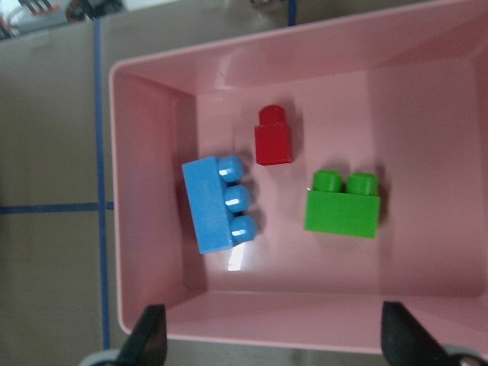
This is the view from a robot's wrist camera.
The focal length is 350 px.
Q: right shift needed to reach the box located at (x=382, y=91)? (yes/no)
A: yes
Q: Compute the up-down displacement of the box from the gripper's pointing axis in the gripper's own frame. Use cm. Leave out the unit. Positive means down.
A: -12.5
Q: Project the fingertip-to-box vector onto the approach axis: how long is it (cm)? Leave out the unit.
A: 19.7
